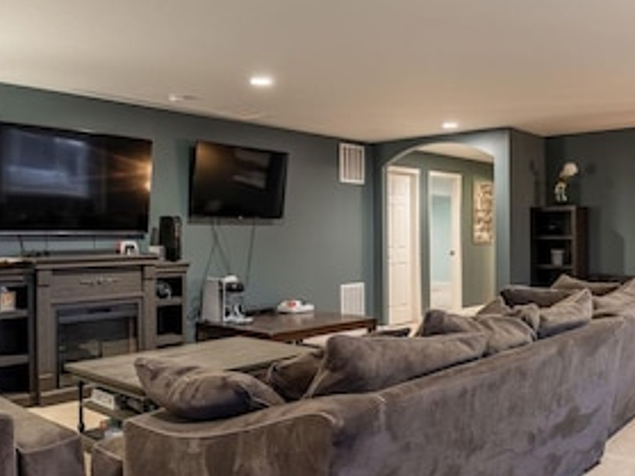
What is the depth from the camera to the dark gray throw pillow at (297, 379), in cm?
219.1
